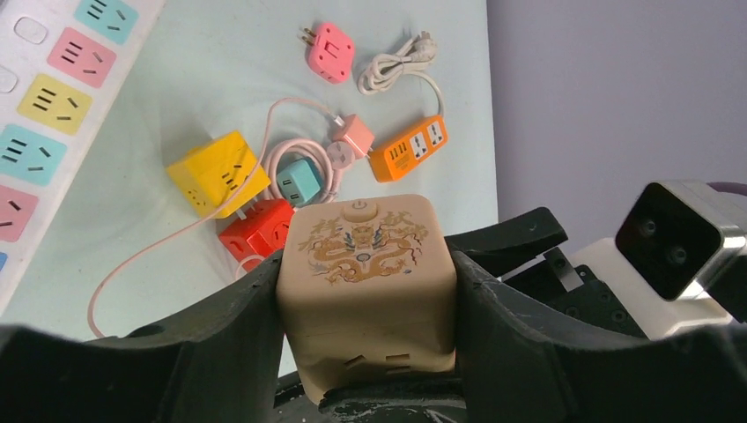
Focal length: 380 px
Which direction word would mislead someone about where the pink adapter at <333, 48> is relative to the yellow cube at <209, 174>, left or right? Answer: left
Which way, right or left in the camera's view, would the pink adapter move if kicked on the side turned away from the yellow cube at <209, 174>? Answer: left
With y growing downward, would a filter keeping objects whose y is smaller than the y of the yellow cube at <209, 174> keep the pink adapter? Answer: yes
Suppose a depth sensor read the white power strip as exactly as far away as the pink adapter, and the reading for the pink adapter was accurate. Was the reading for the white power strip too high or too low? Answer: too high
